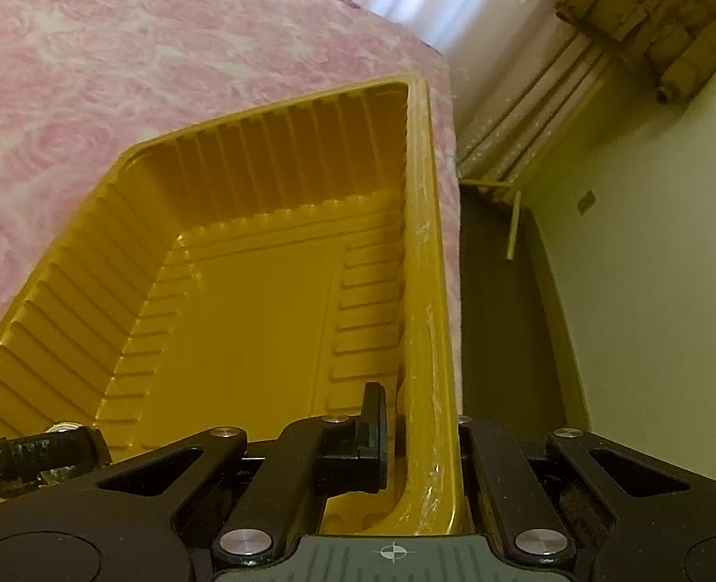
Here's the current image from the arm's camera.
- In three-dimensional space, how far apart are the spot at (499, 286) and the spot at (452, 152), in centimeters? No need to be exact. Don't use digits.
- One hundred four centimetres
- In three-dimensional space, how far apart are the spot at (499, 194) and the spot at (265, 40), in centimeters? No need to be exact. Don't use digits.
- One hundred forty-five centimetres
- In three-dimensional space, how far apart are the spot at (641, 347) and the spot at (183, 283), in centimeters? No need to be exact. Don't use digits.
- One hundred thirty-one centimetres
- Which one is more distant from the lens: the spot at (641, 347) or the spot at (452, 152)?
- The spot at (641, 347)
